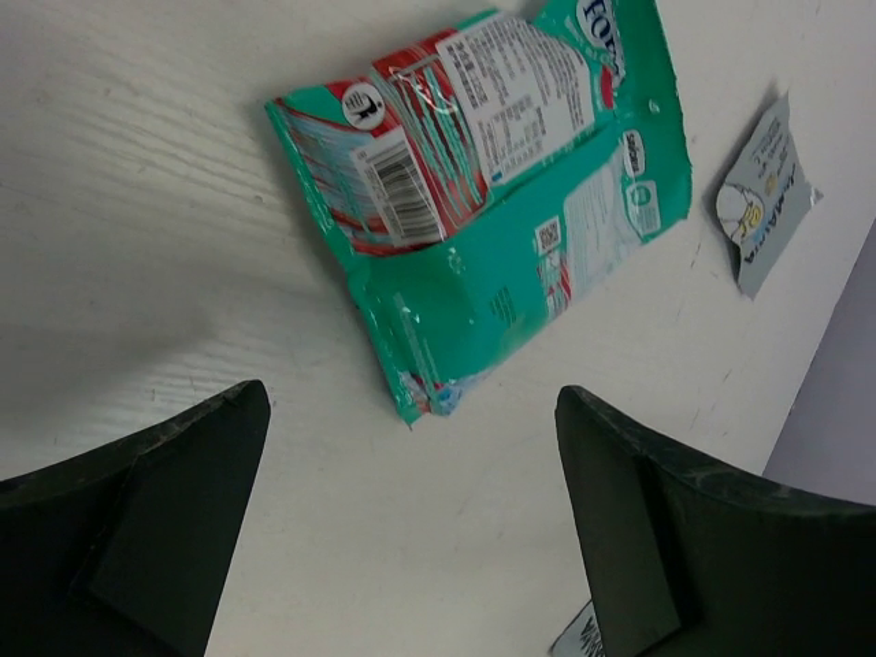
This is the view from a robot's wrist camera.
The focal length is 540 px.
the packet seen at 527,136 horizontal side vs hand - Right.
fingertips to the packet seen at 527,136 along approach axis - 9 cm.
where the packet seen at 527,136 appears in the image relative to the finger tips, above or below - Above.
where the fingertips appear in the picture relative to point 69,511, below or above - Above.
